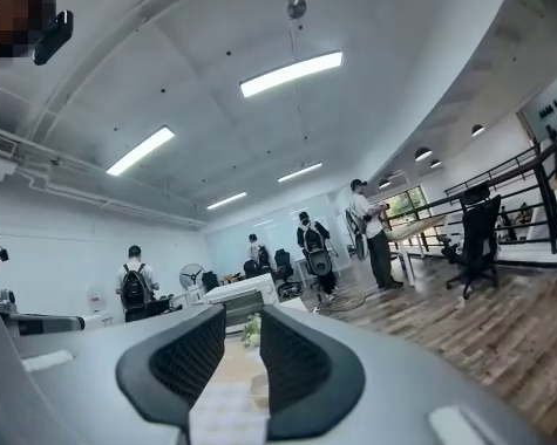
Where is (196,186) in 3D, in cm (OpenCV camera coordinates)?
(-245.2, -109.7, 490.5)

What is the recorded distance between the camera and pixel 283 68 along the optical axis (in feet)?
4.911

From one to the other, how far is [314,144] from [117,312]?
6.318 m

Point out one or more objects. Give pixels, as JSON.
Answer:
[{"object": "tray", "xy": [259, 388]}, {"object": "table", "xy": [219, 430]}]

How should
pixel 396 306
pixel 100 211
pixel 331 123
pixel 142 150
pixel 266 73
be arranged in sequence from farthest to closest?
1. pixel 331 123
2. pixel 100 211
3. pixel 396 306
4. pixel 142 150
5. pixel 266 73

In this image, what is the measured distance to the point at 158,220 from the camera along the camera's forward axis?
4.163 m

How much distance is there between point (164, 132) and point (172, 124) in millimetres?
1155

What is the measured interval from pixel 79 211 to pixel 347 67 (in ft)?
18.560

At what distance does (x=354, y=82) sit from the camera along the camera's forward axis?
121.25 inches

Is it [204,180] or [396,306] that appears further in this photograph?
[204,180]

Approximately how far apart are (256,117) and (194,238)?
14.117ft

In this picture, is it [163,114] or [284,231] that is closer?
[163,114]

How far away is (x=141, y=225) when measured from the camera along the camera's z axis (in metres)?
3.501

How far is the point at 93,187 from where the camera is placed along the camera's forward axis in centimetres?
231.4

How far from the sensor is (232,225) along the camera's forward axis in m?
5.683

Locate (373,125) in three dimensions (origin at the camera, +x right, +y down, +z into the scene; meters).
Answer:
(2.105, -2.024, 3.442)

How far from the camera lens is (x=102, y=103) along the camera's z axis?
1399 mm

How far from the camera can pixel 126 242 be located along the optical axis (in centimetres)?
291.7
